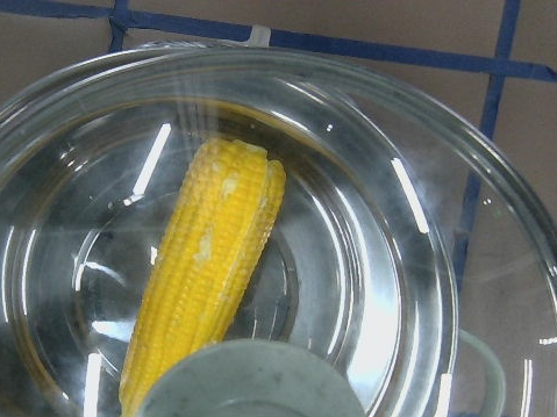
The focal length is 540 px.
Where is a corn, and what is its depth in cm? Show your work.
Location: (218, 231)
Opposite edges: (149, 282), (234, 313)
Apparent size = √((234 − 149)² + (313 − 282)²) = 90 px
Actual size ≈ 4.7 cm
Distance = focal length × actual size / apparent size = 540 × 4.7 / 90 = 28.2 cm
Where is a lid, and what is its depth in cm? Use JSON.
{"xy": [409, 231], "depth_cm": 23.5}
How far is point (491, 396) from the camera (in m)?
0.255
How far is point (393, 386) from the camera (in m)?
0.270
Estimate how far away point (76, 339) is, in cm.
27.6
